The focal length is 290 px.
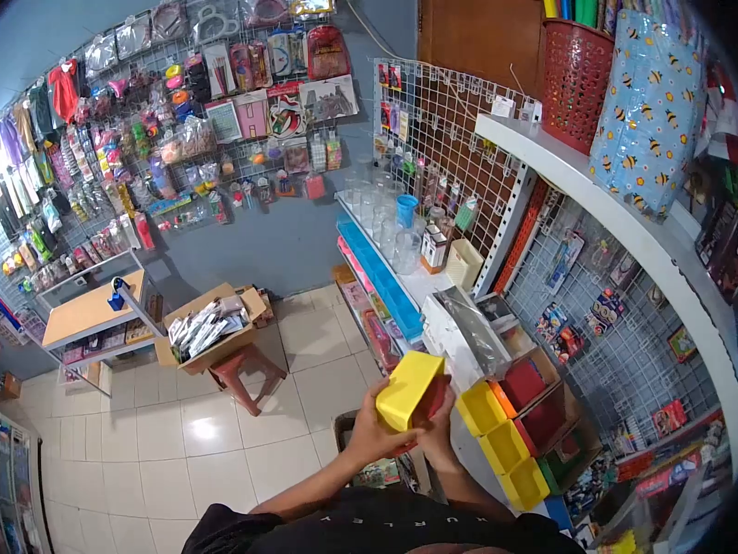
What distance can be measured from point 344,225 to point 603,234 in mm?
1288

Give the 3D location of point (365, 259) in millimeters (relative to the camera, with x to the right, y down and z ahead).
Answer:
(-15, -86, 1372)

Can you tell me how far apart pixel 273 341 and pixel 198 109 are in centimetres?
142.9

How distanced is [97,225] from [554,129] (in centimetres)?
190.0

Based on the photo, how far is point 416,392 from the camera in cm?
44.9

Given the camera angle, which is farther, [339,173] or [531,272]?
[339,173]

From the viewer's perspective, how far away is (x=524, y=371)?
1.096m

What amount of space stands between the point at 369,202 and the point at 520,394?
1.094m

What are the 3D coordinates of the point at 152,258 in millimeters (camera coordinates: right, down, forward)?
(-1178, -107, 1225)

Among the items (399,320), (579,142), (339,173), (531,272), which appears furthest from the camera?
(339,173)

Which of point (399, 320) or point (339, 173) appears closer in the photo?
point (399, 320)

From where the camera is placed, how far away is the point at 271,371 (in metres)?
1.573

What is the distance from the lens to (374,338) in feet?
4.924

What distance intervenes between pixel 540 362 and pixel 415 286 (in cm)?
57.5

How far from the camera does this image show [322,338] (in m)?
1.792

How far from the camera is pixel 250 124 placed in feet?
3.483

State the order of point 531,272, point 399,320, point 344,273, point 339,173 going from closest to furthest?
1. point 531,272
2. point 399,320
3. point 339,173
4. point 344,273

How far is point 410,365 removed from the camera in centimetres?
50.2

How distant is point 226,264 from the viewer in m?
1.563

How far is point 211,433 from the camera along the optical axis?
1.280 meters

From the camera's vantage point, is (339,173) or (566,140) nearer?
(566,140)

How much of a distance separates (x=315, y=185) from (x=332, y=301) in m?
0.813

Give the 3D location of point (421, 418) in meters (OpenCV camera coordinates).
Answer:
(0.102, 0.262, 0.479)
